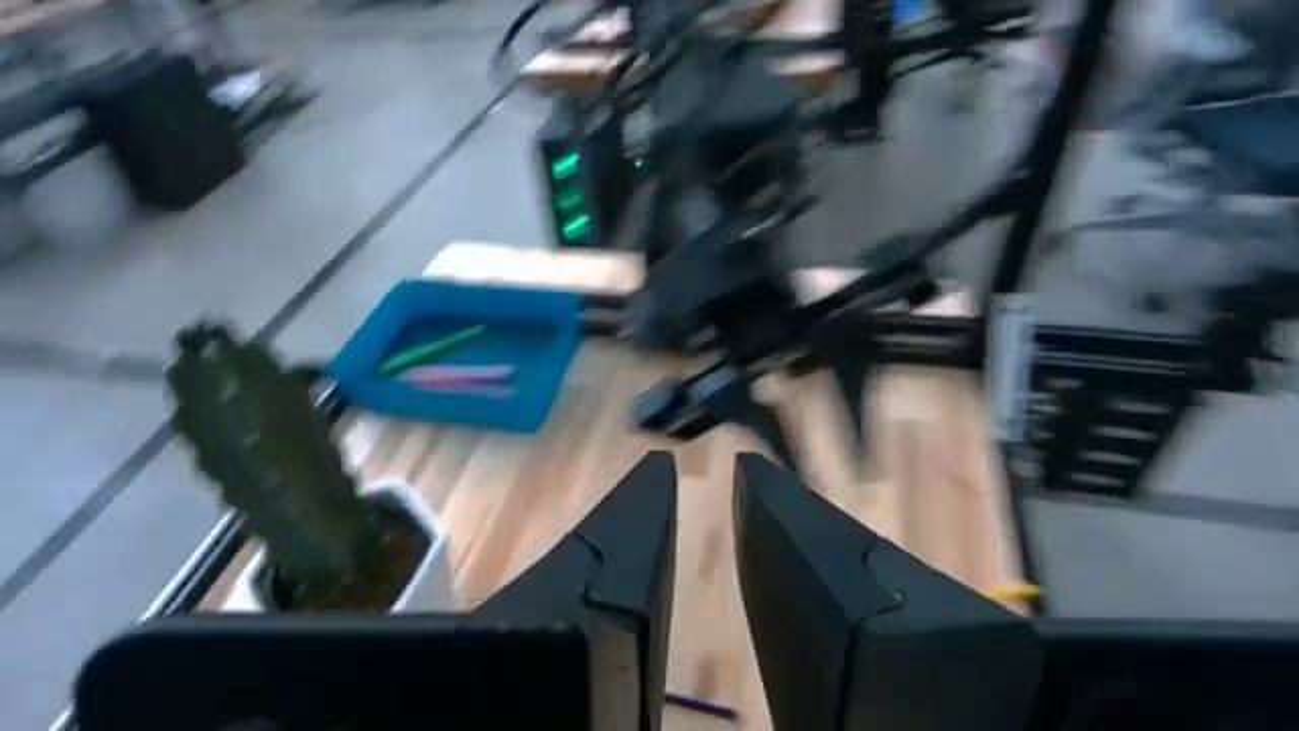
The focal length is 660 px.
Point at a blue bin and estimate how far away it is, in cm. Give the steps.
Position in the image: (427, 311)
Opposite edges: (351, 341), (568, 365)
Span in pixels = sqrt((568 - 351)**2 + (365 - 341)**2) = 218 px
Physical span ~ 26.8 cm
Depth = focal length * physical span / span in pixels = 660 * 26.8 / 218 = 81.1 cm
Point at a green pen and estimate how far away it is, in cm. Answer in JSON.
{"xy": [413, 356], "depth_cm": 84.0}
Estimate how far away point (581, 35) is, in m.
1.890
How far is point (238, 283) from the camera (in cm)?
270.3
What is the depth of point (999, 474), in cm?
65.3
